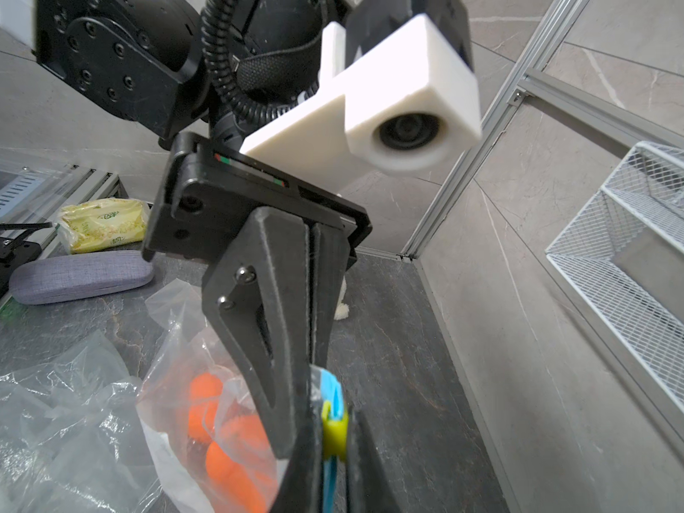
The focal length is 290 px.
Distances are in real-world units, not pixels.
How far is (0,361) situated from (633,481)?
28.65 inches

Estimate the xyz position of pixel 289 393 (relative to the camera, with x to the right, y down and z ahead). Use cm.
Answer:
(-1.8, 4.3, 9.6)

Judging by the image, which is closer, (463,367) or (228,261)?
(228,261)

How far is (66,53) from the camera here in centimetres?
14.6

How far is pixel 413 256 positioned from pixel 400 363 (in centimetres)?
33.4

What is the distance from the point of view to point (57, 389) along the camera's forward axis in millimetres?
320

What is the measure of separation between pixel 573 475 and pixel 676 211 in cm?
31.8

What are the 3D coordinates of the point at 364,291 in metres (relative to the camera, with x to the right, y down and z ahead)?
(0.047, 0.069, 0.610)

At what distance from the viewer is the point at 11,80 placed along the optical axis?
0.479 m

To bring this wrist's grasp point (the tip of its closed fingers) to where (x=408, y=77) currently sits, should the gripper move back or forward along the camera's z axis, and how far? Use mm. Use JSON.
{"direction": "back", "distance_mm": 22}

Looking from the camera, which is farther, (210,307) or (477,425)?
(477,425)

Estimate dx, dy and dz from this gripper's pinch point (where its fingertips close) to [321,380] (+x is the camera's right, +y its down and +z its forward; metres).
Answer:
(-0.007, -0.011, 0.003)

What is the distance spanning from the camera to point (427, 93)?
0.237 ft

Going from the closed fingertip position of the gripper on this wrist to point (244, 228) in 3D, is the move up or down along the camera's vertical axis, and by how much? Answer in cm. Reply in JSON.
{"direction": "up", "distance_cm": 6.1}

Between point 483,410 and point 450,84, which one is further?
point 483,410

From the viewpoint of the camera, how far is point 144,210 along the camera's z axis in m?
0.515

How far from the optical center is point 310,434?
7.0cm

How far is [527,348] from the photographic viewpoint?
0.461 m

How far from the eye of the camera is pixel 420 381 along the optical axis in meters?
0.503

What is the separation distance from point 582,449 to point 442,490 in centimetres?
18.5

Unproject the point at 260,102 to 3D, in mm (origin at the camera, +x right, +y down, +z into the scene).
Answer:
(-44, -78, 156)

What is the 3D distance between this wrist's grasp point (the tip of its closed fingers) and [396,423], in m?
0.399

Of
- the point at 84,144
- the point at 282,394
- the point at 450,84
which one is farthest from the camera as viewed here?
the point at 84,144

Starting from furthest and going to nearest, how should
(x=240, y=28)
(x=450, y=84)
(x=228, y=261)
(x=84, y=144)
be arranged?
(x=84, y=144), (x=240, y=28), (x=228, y=261), (x=450, y=84)

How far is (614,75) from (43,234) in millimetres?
880

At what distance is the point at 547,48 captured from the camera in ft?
1.663

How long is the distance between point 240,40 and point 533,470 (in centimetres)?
58.0
